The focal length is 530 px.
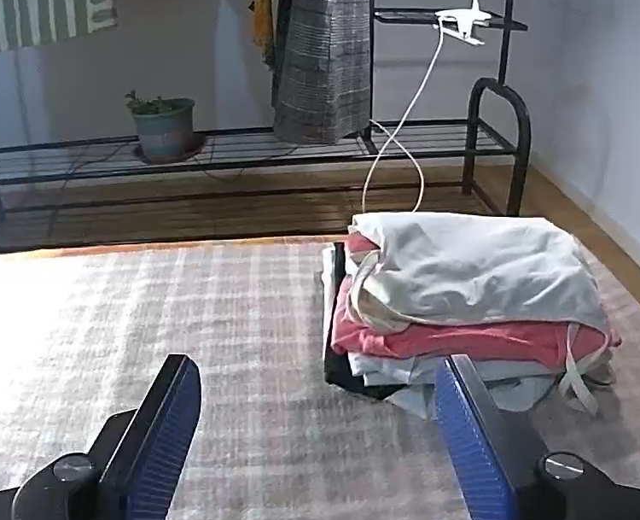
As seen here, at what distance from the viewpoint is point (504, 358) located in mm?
433

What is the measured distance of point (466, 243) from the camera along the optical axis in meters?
0.507

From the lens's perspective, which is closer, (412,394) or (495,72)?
(412,394)

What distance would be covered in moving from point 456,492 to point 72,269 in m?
0.514

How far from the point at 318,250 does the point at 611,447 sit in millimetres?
416

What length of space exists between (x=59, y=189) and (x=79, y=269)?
1032 mm

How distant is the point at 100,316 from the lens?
0.540 m

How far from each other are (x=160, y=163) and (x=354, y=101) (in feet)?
1.519

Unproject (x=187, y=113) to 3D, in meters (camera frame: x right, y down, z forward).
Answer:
(-0.305, -0.332, 1.145)

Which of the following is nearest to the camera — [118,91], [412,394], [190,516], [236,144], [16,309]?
[190,516]

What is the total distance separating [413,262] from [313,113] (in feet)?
1.789

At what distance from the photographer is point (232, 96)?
1.512 metres

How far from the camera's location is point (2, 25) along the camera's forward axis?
0.939m

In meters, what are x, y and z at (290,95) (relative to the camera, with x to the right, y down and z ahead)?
(-0.055, -0.305, 0.942)

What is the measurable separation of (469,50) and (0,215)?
1.516 metres

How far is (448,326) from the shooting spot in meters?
0.442

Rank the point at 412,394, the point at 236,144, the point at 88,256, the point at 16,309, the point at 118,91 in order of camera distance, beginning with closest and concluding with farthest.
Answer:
the point at 412,394 → the point at 16,309 → the point at 88,256 → the point at 236,144 → the point at 118,91

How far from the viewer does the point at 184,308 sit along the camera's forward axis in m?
0.555

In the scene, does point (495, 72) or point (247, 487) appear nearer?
point (247, 487)

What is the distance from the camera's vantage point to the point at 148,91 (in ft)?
4.803

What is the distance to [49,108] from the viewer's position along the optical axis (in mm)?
1439

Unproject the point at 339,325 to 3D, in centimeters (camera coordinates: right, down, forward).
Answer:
(1.6, 5.6, 44.6)

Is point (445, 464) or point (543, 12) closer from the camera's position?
point (445, 464)
